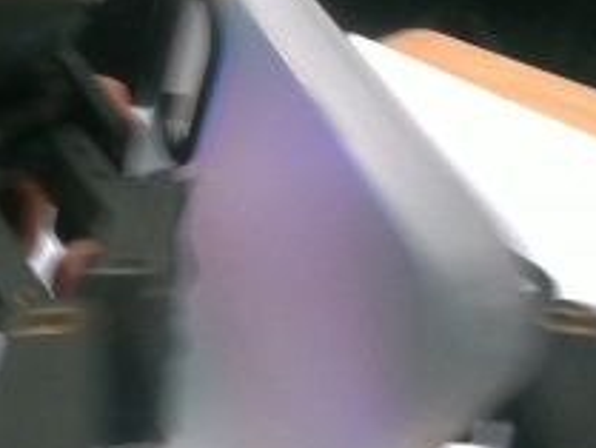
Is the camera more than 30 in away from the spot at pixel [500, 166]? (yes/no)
no

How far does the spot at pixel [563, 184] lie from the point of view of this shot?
17.5 in

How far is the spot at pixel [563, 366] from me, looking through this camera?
2.9 in

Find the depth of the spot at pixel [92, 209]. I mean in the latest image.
7.0 in

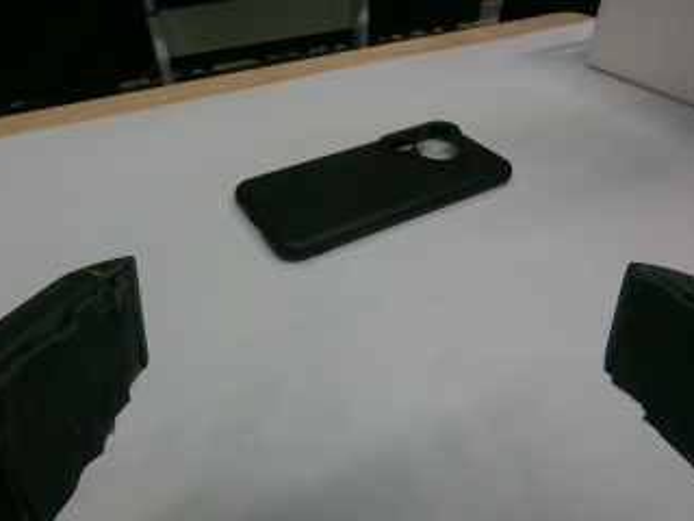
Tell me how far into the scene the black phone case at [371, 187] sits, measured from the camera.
10.9 in

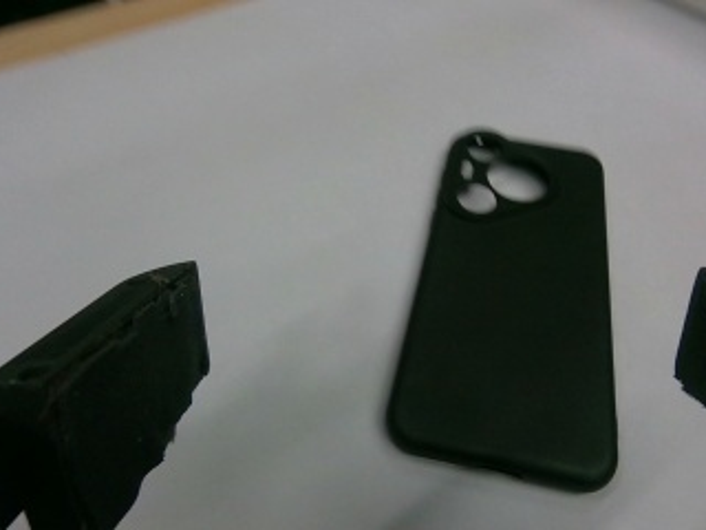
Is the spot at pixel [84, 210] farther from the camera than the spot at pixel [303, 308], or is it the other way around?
the spot at pixel [84, 210]

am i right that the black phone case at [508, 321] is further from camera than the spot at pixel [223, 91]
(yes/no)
no

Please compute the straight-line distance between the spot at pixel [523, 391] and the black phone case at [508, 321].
1.1 in

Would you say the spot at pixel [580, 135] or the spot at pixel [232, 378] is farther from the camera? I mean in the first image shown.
the spot at pixel [580, 135]

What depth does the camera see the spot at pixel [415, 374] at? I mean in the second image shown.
7.6 in

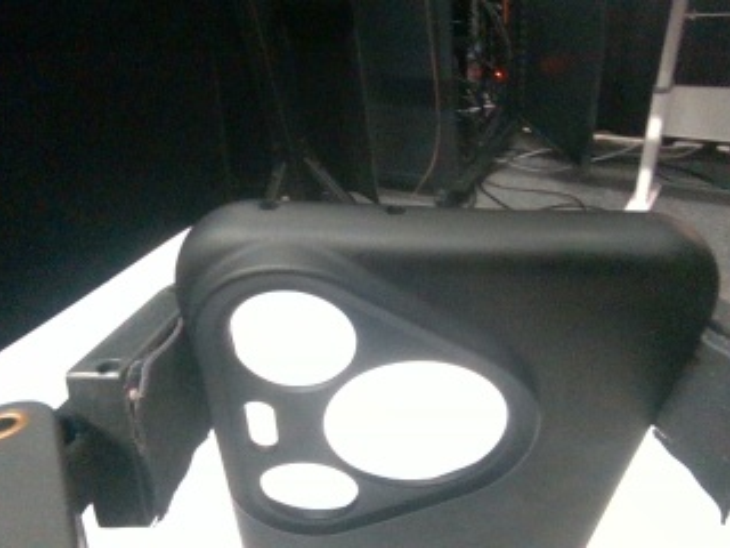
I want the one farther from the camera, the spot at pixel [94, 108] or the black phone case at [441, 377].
the spot at pixel [94, 108]

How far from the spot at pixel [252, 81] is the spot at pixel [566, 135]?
41.0 in

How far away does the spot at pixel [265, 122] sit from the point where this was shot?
60.2 in

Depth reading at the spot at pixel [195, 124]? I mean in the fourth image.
51.7 in

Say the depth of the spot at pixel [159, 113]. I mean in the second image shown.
14.5 in

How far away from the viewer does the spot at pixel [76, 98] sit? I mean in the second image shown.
61.7 in

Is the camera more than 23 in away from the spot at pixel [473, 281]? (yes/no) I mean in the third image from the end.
no

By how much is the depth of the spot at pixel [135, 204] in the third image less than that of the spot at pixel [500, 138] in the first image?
10.1 in

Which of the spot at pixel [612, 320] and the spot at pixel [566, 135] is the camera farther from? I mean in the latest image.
the spot at pixel [566, 135]

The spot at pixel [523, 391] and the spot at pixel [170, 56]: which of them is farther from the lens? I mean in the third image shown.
the spot at pixel [170, 56]

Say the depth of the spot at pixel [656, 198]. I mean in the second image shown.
11.4 in

